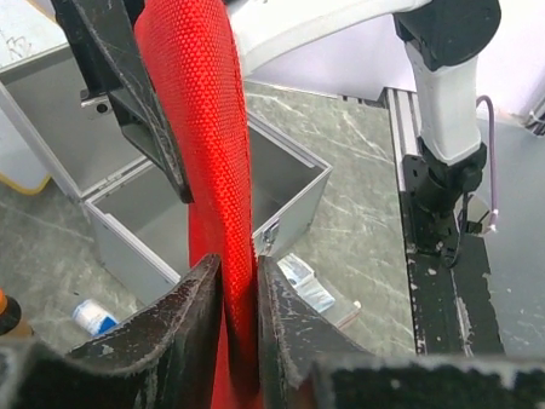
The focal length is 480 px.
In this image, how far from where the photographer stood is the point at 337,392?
0.036 meters

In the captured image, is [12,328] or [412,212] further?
[412,212]

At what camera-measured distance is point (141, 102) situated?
20.6 centimetres

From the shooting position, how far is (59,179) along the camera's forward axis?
507 mm

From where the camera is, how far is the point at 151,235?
0.620 metres

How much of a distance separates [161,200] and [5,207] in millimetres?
208

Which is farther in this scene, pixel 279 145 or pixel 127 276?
pixel 279 145

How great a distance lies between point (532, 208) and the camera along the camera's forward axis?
0.782 meters

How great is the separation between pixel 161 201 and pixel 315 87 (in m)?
0.455

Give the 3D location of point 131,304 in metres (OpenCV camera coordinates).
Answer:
(-0.168, 0.119, 0.558)

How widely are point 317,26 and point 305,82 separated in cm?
58.1

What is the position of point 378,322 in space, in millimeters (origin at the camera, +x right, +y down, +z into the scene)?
(134, 149, 600)

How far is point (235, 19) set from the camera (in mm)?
346

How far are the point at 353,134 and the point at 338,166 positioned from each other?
0.090m

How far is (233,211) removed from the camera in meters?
0.120

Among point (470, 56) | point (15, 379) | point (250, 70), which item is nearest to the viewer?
point (15, 379)

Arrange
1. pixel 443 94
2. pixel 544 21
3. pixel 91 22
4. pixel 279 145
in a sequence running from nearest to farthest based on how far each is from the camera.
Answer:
pixel 91 22
pixel 443 94
pixel 279 145
pixel 544 21

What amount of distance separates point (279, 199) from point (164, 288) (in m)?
0.254

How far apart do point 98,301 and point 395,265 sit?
1.291 ft

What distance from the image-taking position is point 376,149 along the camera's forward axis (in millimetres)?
817

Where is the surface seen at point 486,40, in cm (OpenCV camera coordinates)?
(18.9, -14.6, 42.5)

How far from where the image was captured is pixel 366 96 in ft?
3.129

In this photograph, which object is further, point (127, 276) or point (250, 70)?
point (127, 276)
